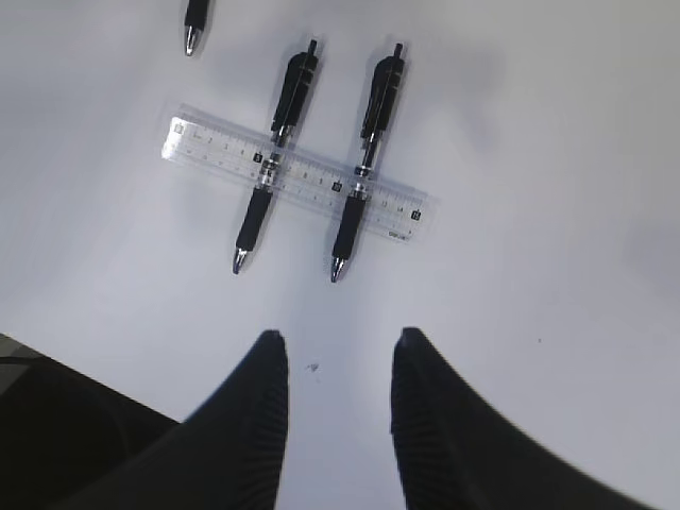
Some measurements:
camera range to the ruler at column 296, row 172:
12.3 in
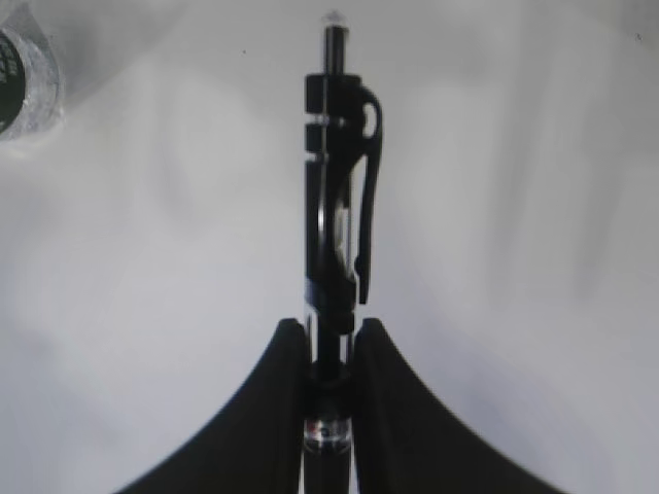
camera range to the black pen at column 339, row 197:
4.0 in
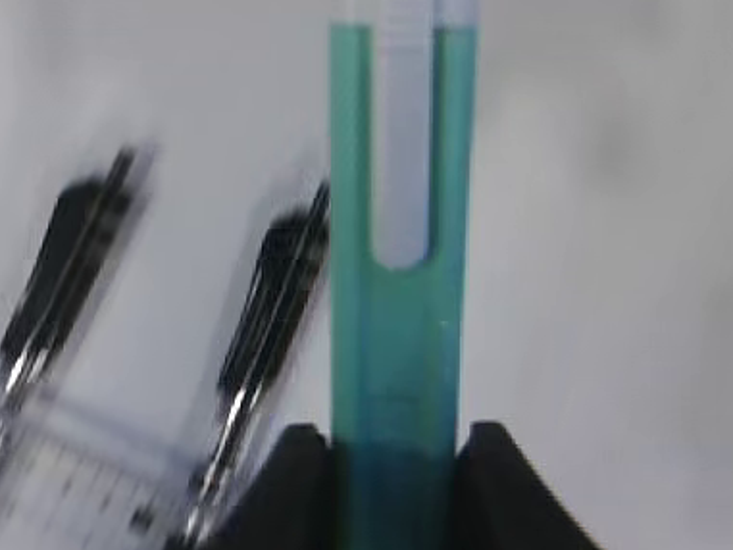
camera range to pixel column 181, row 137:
9.6 in
